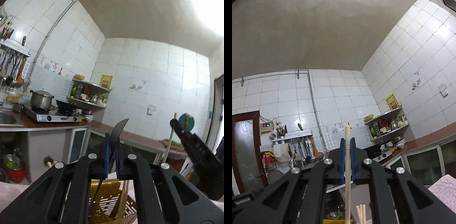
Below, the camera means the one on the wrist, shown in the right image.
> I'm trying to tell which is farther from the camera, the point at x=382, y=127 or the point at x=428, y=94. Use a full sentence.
Checking the point at x=382, y=127 against the point at x=428, y=94, the farther from the camera turns out to be the point at x=382, y=127.
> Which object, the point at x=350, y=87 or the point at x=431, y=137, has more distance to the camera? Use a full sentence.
Of the point at x=350, y=87 and the point at x=431, y=137, the more remote from the camera is the point at x=350, y=87.
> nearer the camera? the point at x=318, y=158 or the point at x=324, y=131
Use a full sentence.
Comparing how far the point at x=318, y=158 and the point at x=324, y=131 are from the camera, the nearer is the point at x=318, y=158.
